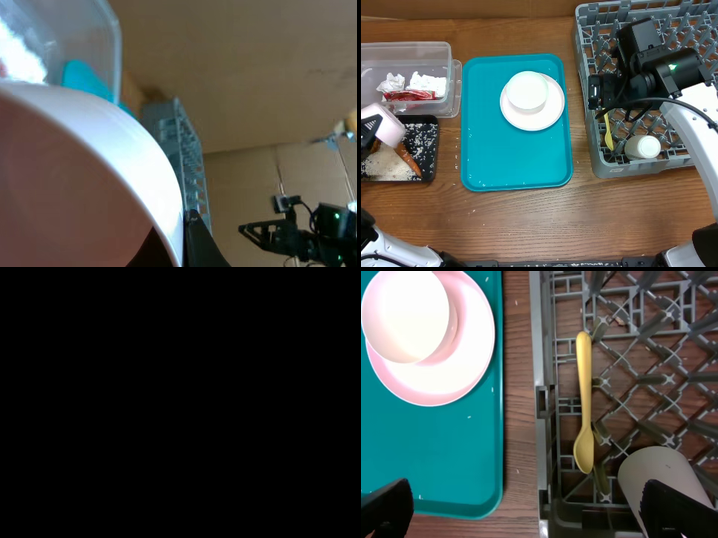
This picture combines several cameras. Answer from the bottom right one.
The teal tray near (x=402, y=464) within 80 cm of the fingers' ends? yep
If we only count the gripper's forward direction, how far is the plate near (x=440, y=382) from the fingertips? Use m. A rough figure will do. 0.24 m
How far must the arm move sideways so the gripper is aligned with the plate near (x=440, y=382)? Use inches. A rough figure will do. left by 5 in
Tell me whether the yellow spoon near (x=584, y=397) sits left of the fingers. nope
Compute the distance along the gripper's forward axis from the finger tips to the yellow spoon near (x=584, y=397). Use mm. 166 mm
